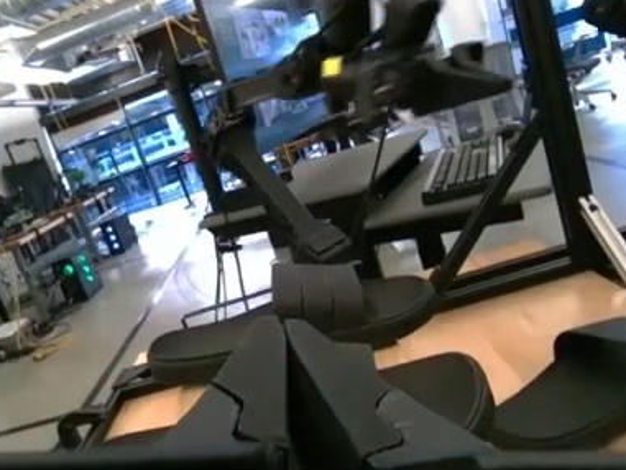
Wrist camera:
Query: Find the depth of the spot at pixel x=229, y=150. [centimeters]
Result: 83.6
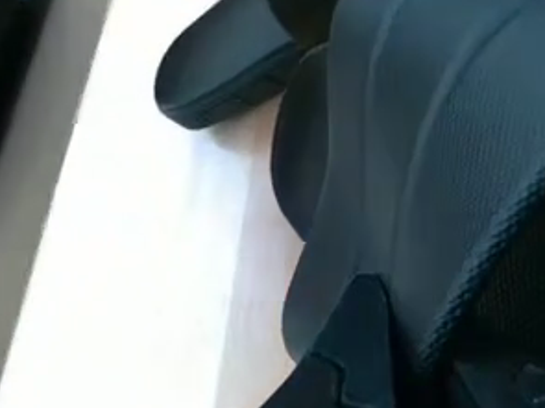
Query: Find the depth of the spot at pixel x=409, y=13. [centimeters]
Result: 11.4
